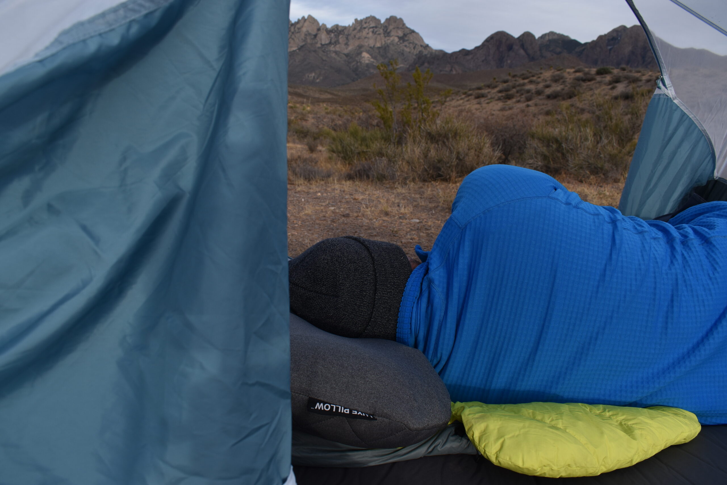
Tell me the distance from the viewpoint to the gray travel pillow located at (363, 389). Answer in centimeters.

About 84.8 cm.

